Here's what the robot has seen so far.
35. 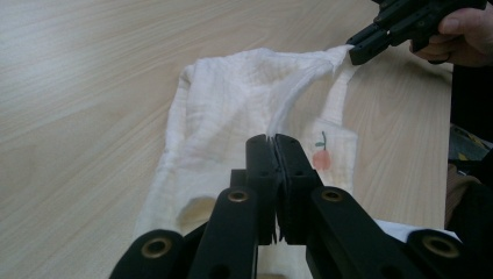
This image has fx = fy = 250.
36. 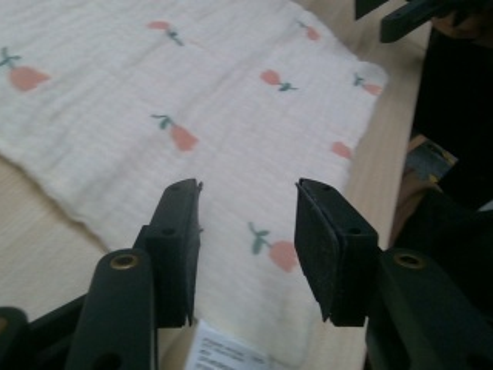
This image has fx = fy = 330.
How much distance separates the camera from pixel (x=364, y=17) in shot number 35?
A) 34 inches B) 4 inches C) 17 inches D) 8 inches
C) 17 inches
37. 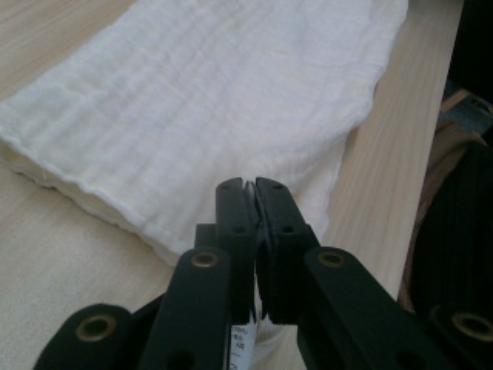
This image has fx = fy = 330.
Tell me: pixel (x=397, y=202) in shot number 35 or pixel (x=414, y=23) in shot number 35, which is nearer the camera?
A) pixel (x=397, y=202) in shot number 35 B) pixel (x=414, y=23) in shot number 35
A) pixel (x=397, y=202) in shot number 35
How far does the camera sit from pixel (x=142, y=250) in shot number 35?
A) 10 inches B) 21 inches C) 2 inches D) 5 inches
C) 2 inches
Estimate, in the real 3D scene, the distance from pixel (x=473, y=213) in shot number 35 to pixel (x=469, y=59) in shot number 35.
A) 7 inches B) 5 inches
A) 7 inches
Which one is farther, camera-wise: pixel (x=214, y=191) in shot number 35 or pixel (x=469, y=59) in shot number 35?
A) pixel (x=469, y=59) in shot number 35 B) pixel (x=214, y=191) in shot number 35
A) pixel (x=469, y=59) in shot number 35
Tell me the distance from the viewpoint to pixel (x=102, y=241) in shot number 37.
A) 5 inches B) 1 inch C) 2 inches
A) 5 inches
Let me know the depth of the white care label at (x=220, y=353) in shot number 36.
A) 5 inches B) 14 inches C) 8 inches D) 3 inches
A) 5 inches
